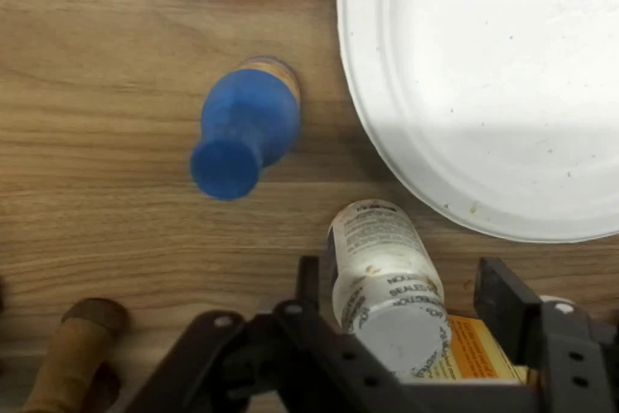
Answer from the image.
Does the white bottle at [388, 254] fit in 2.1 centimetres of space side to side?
No.
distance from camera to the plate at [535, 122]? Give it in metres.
0.212 metres.
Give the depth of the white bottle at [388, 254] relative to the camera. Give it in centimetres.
17.3 centimetres.
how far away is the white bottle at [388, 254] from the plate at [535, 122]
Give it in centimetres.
10.5 centimetres.
